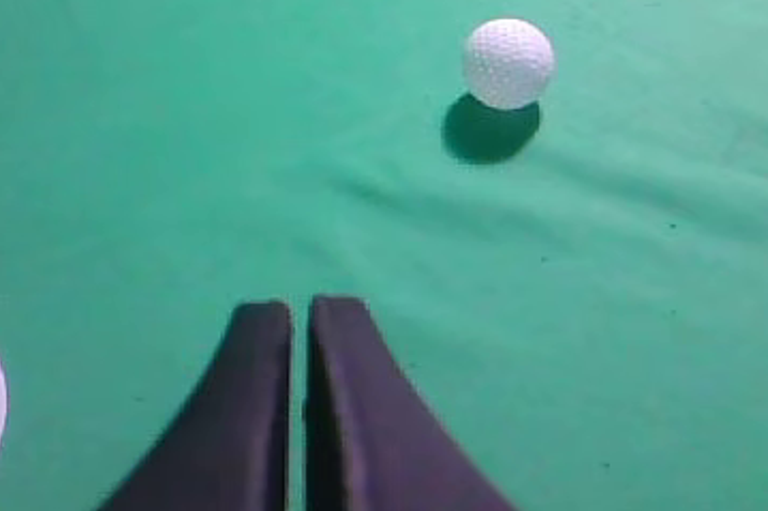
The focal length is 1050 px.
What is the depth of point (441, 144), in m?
0.461
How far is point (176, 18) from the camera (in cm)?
55.7
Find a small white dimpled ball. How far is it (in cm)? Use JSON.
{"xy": [510, 58], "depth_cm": 44.9}
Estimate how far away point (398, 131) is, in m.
0.471
